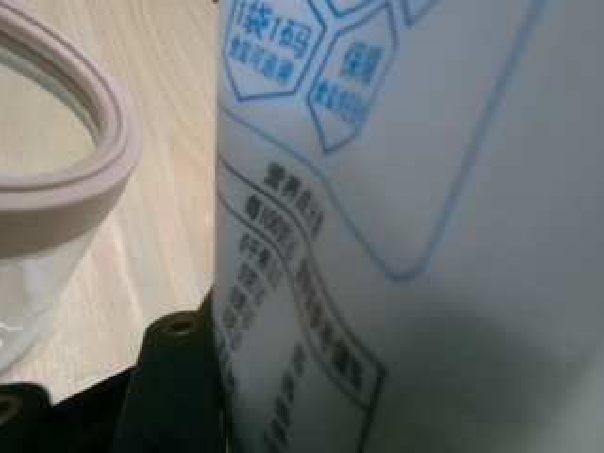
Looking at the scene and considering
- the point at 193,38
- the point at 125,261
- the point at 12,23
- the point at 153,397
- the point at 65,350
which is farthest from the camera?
the point at 193,38

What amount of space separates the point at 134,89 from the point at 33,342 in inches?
7.58

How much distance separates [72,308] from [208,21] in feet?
1.191

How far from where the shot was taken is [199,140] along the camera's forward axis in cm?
29.5

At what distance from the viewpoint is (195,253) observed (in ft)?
0.745

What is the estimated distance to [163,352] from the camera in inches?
2.88

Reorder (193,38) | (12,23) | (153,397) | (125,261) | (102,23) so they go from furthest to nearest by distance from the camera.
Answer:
(193,38), (102,23), (125,261), (12,23), (153,397)

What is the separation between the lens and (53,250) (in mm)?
96

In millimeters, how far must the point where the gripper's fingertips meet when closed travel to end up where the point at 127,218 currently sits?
148

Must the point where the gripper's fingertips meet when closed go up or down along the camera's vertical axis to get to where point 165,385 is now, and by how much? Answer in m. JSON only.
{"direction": "down", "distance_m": 0.019}

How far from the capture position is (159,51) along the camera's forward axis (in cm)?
33.8

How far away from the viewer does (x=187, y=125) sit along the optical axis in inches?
11.77

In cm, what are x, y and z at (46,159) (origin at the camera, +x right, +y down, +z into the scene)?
(-12.4, -3.3, 20.9)

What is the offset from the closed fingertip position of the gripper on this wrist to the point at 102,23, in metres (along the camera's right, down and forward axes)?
(-0.164, -0.157, 0.203)

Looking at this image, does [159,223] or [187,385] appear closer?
[187,385]

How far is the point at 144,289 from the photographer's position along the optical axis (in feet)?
0.639

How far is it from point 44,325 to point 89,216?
0.084 meters

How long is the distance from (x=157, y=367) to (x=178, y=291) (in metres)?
0.140

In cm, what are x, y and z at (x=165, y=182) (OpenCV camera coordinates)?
(-8.0, -2.6, 24.9)

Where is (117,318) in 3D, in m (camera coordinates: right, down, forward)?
(-0.077, 0.039, 0.178)

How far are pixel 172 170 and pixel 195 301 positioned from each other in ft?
0.301

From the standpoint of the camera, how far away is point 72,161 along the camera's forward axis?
0.714 feet

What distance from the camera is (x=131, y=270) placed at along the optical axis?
0.647 ft

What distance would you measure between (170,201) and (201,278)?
0.173 feet

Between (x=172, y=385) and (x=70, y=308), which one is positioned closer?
(x=172, y=385)

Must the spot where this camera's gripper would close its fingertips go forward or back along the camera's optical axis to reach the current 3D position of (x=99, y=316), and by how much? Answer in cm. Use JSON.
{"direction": "forward", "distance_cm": 6.3}
